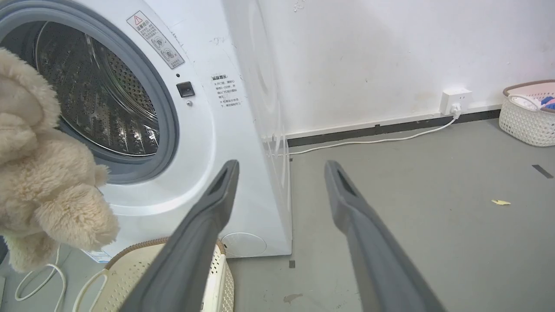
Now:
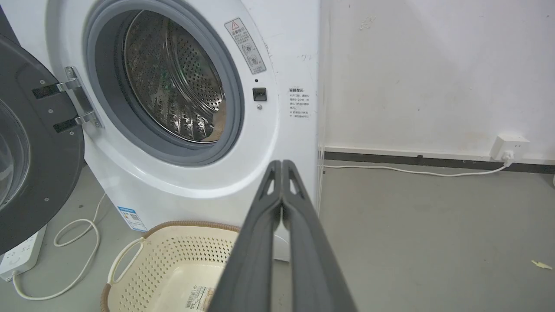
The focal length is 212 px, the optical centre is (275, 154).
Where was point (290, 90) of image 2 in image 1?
[213, 78]
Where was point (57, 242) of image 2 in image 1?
[19, 295]
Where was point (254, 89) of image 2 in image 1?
[178, 85]
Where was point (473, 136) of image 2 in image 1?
[421, 96]
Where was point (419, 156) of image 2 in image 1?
[377, 125]
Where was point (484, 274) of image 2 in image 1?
[452, 223]
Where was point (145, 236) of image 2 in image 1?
[107, 267]
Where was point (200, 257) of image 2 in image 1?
hidden
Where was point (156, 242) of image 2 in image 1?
[122, 270]
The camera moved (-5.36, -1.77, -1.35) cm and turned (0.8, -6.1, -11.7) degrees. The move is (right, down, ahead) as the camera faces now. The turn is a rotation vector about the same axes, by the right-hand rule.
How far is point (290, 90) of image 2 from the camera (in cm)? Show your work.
Same point in image 1: (213, 78)
Lens distortion: small
With the camera's turn undone = (213, 78) rotated by (-0.8, 6.1, 11.7) degrees = (253, 74)
Disparity in x = 253 - 290 = -37 px
Pixels from centre = 253 - 275 = -22 px
Depth = (focal length * move right - pixels from centre * move ahead) / disparity = (212 * (-5.36) - (-22) * (-1.35)) / (-37) = (-1136.32 - 29.7) / (-37) = -1166.02 / (-37) = 31.5 cm
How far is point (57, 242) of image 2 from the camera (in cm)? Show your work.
Same point in image 1: (19, 295)
Lens distortion: too large to triangulate
Depth: about 72.6 cm
